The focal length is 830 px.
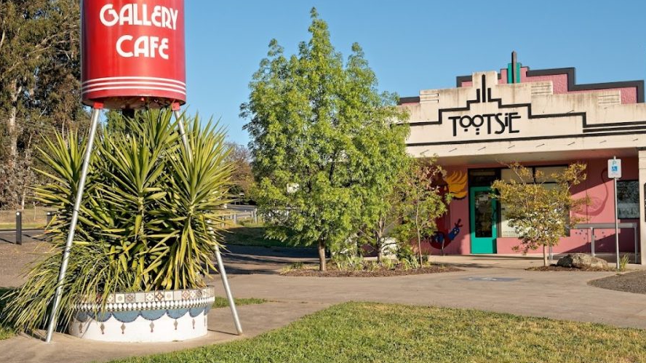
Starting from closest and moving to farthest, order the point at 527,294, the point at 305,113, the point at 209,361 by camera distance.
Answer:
the point at 209,361 < the point at 527,294 < the point at 305,113

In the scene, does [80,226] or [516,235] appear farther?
[516,235]

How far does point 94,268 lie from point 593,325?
6676 mm

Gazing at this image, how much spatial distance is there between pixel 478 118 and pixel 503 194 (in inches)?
153

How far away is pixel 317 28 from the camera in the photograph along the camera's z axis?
2046cm

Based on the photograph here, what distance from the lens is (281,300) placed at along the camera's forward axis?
14.5m

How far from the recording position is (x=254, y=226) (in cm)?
4835

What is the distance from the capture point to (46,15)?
145 feet

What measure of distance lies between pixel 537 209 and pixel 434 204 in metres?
2.74

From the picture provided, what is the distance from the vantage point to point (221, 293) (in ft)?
51.9

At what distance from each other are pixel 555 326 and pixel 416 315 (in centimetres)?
202

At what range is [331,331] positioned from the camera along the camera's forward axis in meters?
10.6

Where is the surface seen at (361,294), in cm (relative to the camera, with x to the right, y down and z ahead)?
(71, 209, 1536)

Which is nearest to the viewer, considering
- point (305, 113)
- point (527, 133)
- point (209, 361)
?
point (209, 361)

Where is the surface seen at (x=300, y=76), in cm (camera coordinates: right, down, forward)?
(-57, -262, 2051)

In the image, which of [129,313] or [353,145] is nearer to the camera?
[129,313]

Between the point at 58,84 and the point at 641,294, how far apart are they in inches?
1609

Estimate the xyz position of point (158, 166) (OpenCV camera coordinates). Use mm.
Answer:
(-2097, -185, 10531)

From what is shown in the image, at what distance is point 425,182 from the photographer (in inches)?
879

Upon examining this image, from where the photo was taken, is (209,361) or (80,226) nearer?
(209,361)

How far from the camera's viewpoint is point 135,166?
403 inches

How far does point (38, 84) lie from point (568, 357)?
44997 millimetres

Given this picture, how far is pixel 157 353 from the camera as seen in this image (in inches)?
365
